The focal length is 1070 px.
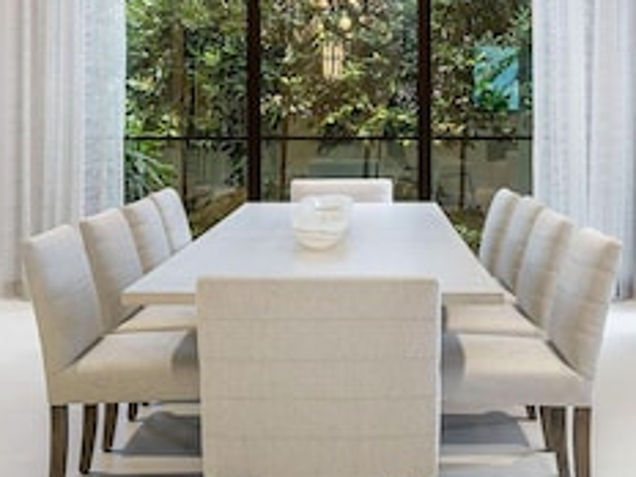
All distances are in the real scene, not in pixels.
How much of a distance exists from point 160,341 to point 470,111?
158 inches

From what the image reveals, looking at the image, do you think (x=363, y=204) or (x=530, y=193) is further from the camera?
(x=530, y=193)

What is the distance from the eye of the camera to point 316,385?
243 cm

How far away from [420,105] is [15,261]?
9.03 feet

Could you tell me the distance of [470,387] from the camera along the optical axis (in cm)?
299

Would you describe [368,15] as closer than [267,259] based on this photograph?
No

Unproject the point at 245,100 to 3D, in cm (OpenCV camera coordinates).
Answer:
(-47, -91, 690)

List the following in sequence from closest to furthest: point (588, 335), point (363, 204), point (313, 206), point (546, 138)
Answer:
1. point (588, 335)
2. point (313, 206)
3. point (363, 204)
4. point (546, 138)

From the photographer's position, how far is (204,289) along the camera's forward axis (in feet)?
7.77

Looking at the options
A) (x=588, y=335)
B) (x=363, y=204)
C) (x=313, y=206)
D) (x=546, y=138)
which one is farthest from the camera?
(x=546, y=138)

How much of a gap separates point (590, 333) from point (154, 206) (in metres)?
2.07

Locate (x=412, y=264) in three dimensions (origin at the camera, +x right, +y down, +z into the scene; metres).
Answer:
(0.28, 0.07, 3.18)

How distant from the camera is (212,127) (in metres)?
6.95

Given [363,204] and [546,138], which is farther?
[546,138]

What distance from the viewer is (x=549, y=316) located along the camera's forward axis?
3405mm

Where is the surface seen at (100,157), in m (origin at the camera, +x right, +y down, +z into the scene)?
(-1.36, -0.51, 6.68)

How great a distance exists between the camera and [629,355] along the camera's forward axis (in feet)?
17.2

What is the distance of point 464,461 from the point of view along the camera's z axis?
120 inches

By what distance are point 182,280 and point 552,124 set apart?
13.7 ft

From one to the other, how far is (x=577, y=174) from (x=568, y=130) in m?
0.28

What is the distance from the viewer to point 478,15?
22.3 ft

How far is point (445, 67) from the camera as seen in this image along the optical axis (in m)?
6.85

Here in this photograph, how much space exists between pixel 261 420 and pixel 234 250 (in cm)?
115
